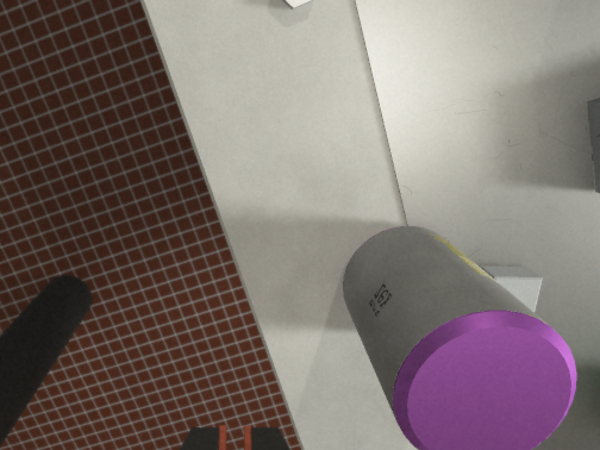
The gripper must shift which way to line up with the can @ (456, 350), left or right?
Right, that's it.
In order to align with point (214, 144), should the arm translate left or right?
Point (214, 144)? left.
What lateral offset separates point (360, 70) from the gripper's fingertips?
Close to 6.2cm to the right.
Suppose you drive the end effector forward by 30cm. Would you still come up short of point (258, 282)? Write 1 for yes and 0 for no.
0
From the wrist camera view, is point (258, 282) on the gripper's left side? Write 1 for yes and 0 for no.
0
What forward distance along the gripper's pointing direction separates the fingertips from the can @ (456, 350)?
That'd be 5.7cm.
